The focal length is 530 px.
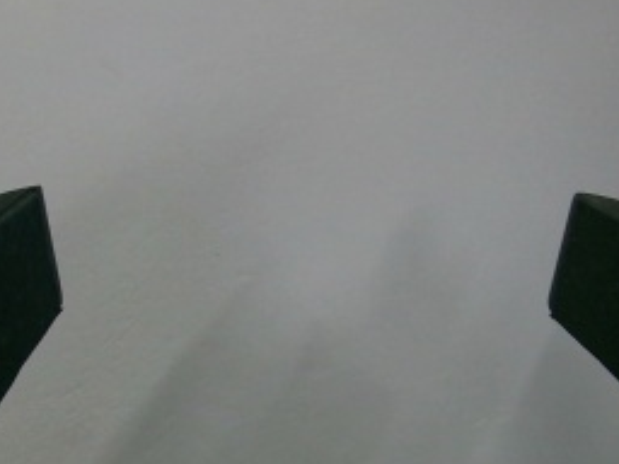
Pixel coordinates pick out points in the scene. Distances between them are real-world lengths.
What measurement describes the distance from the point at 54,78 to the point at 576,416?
0.19 m

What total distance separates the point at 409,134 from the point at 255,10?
82 millimetres

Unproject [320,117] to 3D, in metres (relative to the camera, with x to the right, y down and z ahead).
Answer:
(0.003, -0.038, 0.175)

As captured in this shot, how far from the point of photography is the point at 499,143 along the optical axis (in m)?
0.17

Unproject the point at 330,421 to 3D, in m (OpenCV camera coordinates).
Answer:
(0.005, 0.046, 0.128)

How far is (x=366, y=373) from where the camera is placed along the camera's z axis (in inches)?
5.26

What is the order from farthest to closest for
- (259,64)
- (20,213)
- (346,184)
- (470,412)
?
(259,64) → (346,184) → (470,412) → (20,213)

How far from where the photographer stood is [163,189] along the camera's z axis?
16.0cm

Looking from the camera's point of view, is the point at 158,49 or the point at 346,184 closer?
the point at 346,184

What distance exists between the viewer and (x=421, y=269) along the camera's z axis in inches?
5.81

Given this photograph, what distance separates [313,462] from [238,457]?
0.058 ft

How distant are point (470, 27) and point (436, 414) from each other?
13.9cm

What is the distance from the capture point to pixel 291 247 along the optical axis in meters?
0.15

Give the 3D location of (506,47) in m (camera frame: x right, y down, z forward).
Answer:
(0.070, -0.066, 0.191)

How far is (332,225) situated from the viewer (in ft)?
0.51

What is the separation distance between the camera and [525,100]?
178 millimetres

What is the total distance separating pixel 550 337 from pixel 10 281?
12.4cm

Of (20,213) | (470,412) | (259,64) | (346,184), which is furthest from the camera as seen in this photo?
(259,64)

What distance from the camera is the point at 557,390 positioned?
13.2 cm

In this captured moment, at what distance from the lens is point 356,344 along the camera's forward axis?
0.14 m

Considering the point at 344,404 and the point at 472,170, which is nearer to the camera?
the point at 344,404

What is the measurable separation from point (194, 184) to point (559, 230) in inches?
4.23

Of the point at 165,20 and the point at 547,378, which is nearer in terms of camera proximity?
the point at 547,378
